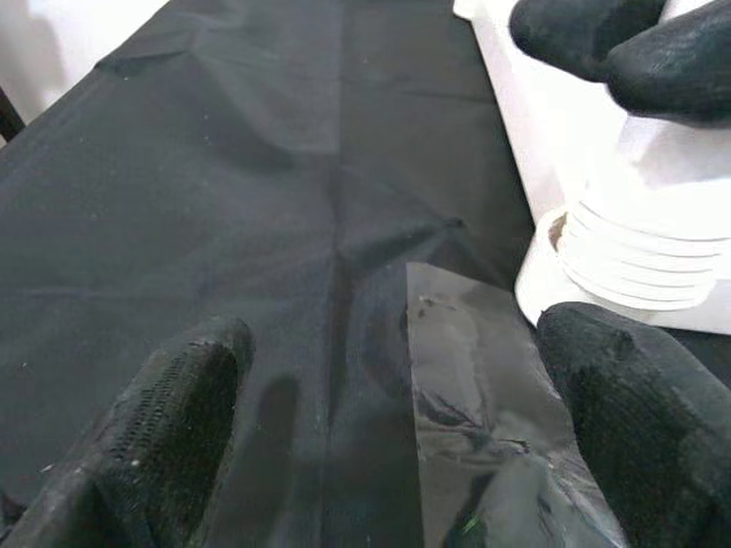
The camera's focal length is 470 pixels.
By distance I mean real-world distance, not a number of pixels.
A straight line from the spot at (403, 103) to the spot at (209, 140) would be 0.153 meters long.
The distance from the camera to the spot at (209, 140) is 0.287 meters.
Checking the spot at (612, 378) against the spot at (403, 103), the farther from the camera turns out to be the spot at (403, 103).
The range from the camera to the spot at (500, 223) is 0.265 meters.
